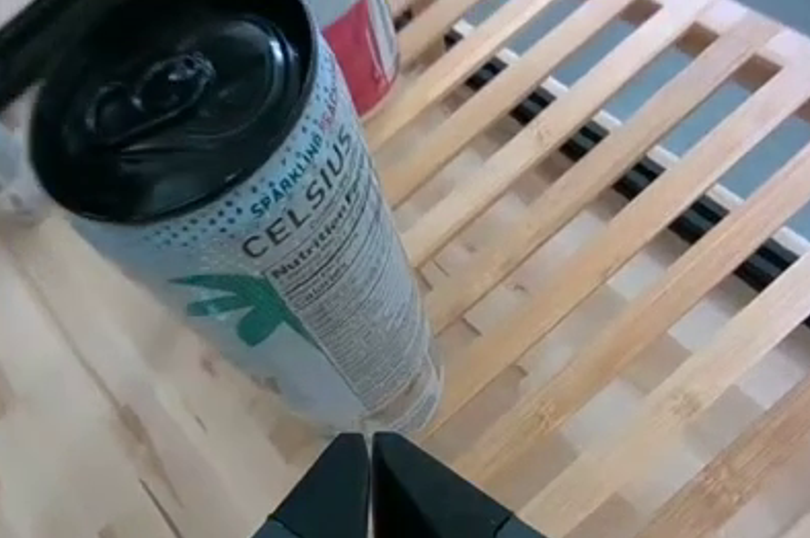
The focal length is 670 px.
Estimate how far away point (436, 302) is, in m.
0.253
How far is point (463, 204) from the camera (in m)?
0.264
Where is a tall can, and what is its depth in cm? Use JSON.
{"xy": [202, 161], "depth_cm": 10.8}
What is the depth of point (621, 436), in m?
0.217
